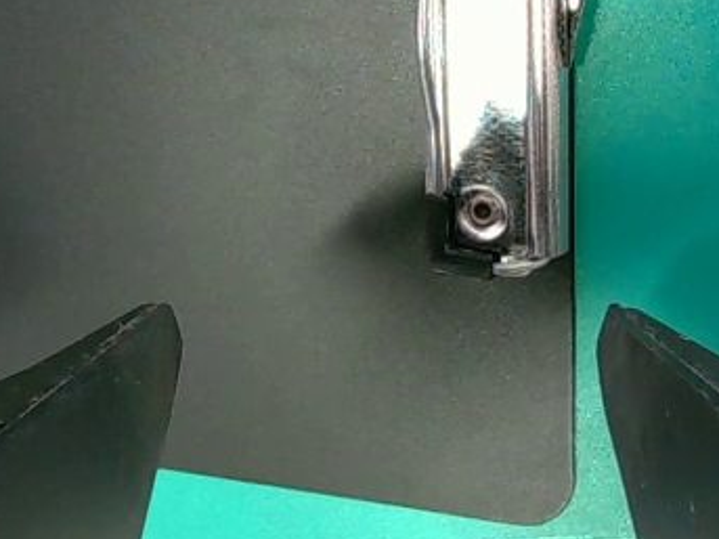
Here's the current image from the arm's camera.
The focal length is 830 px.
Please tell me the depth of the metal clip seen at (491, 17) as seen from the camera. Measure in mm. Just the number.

152

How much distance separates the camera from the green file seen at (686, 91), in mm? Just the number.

153

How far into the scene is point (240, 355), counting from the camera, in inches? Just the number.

8.3

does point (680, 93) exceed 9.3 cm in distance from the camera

yep

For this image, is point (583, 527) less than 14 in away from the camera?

yep

